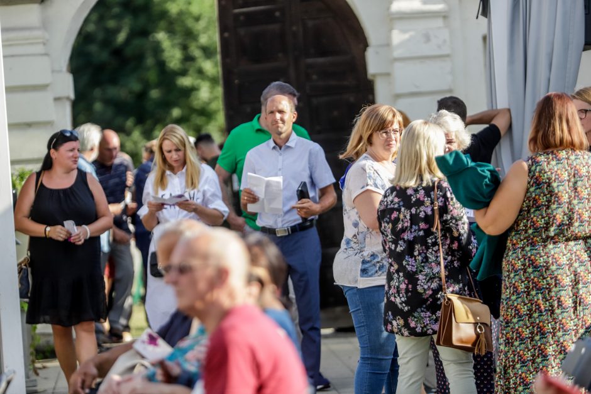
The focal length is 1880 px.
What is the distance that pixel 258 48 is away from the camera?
17172 millimetres

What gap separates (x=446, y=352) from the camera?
901cm

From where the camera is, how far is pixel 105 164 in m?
17.8

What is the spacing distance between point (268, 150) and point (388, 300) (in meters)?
3.68

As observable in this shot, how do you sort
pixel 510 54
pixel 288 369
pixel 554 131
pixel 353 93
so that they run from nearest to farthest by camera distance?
1. pixel 288 369
2. pixel 554 131
3. pixel 510 54
4. pixel 353 93

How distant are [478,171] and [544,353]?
0.87 m

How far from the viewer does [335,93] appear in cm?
1717

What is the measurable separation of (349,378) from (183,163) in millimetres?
2118

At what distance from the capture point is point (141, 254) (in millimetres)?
18187

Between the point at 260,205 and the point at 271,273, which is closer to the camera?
the point at 271,273

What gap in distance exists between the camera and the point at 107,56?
49812mm

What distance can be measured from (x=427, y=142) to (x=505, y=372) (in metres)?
1.15

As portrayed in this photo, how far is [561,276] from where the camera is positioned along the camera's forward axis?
27.7 ft

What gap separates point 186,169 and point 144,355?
21.0ft

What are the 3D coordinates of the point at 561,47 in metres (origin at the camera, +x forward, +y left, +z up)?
(11.70, -1.66, 0.93)

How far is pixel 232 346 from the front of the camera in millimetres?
4848

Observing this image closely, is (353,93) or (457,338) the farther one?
(353,93)

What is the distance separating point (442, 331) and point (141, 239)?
9.66m

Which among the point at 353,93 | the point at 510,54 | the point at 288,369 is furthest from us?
the point at 353,93

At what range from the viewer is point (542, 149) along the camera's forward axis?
8562mm

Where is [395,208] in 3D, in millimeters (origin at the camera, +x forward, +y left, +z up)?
(8937, -474, -57)

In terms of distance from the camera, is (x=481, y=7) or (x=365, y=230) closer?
(x=365, y=230)

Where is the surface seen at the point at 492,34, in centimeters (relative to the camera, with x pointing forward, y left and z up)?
(1295, -136, 112)
